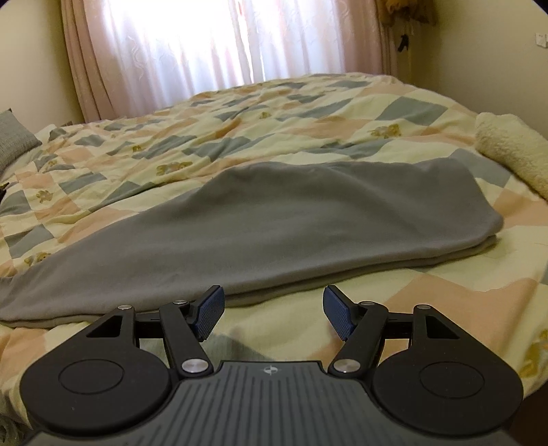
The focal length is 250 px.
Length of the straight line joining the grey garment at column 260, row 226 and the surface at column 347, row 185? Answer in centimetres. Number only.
11.5
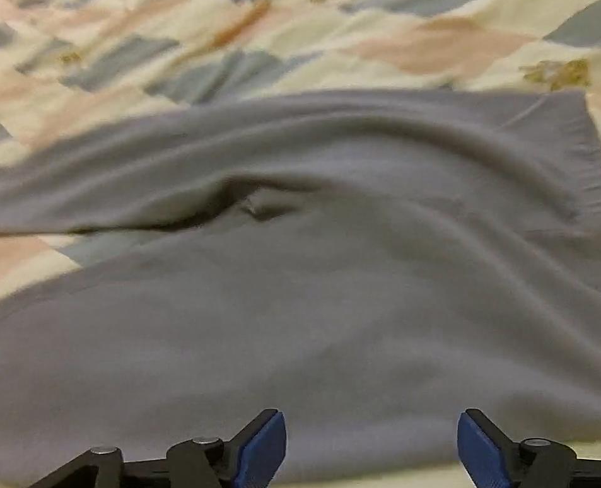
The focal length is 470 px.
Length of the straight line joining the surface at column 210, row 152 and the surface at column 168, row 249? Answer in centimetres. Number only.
10.5
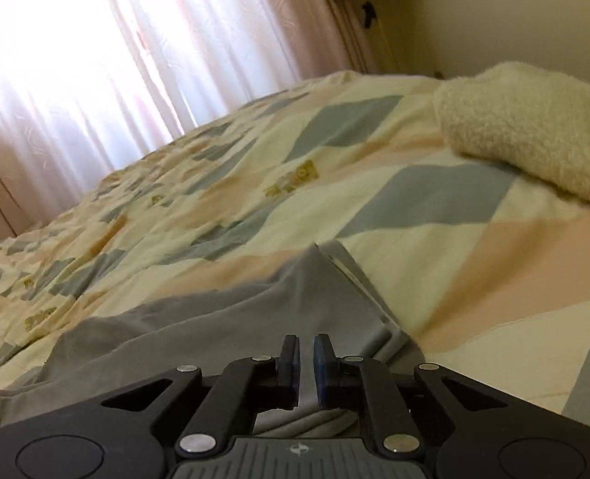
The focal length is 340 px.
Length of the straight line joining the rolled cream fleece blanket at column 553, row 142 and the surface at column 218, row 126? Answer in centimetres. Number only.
110.2
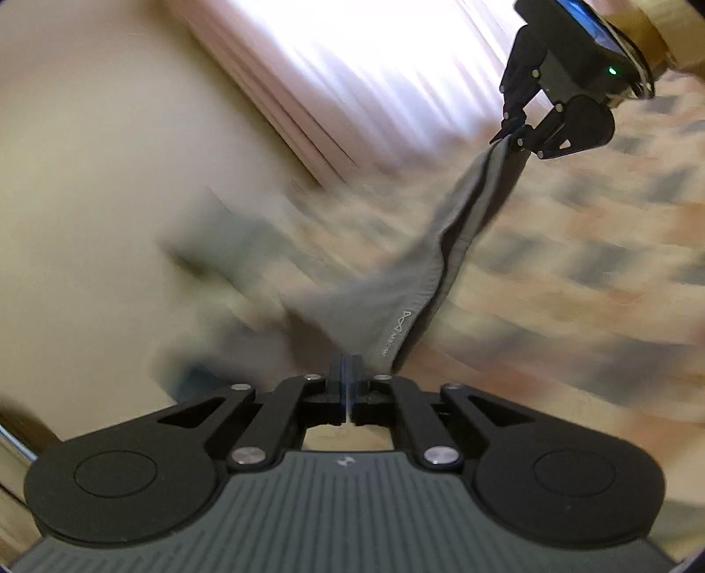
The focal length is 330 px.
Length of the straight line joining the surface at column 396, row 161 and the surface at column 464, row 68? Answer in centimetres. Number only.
76.6
